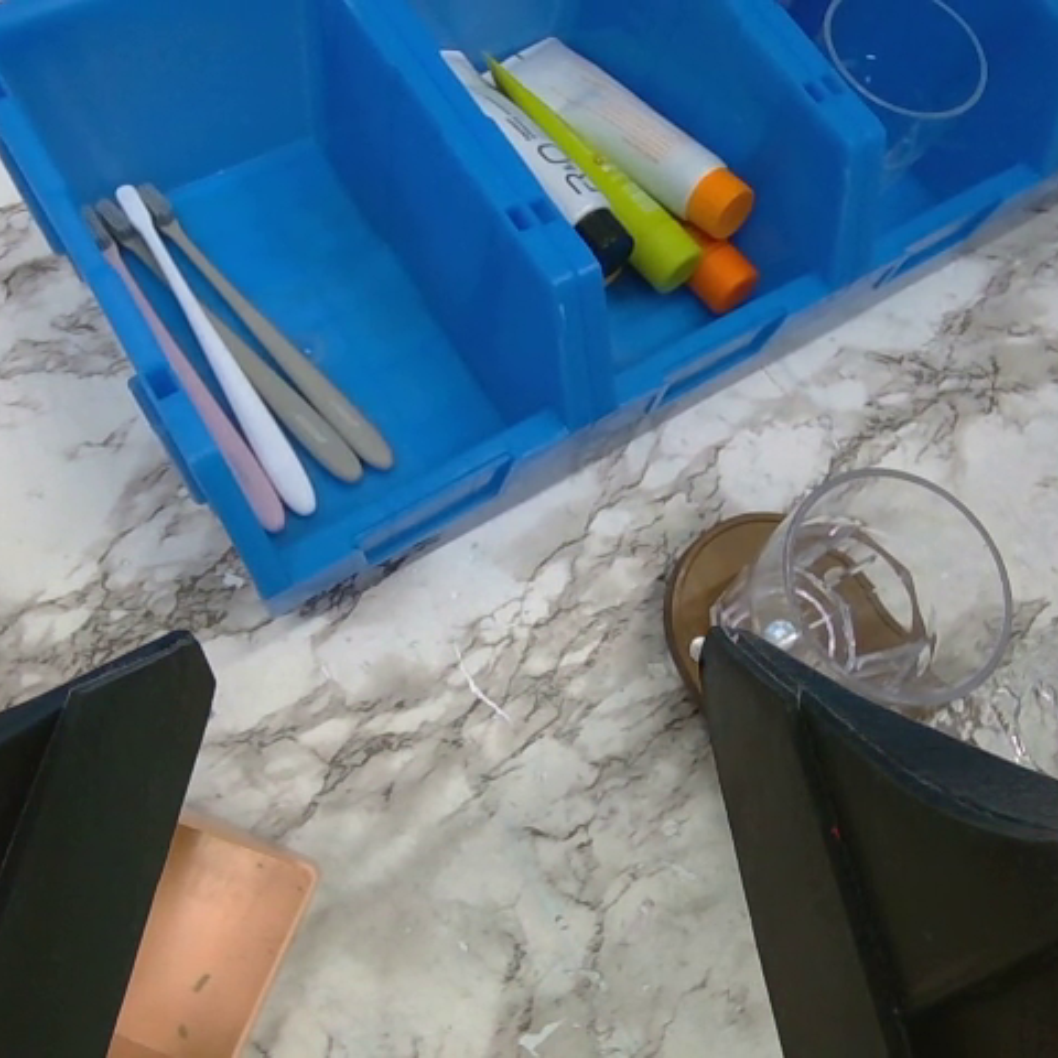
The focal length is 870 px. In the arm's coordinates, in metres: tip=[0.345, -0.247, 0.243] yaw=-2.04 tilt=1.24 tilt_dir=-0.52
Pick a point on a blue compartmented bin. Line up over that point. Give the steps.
Blue compartmented bin: pixel (444, 477)
Going straight down, the gripper lands at: (397, 778)
Gap right in the image ≈ 0.011 m
Gap up in the image ≈ 0.109 m
Image right, in the arm's axes = (cos(yaw), sin(yaw)) = (cos(-2.04), sin(-2.04)) = (-0.452, -0.892)
Image up, in the arm's axes = (-sin(yaw), cos(yaw)) = (0.892, -0.452)
Move = gap right × image right + gap up × image up = 0.011 × (-0.452, -0.892) + 0.109 × (0.892, -0.452) = (0.092, -0.059) m
New position = tip + move = (0.345, -0.247) + (0.092, -0.059) = (0.437, -0.306) m
Length of the move = √(0.092² + (-0.059)²) = 0.109 m
Lined up before the move (within 0.02 m)? 0.109 ≥ 0.02, so no
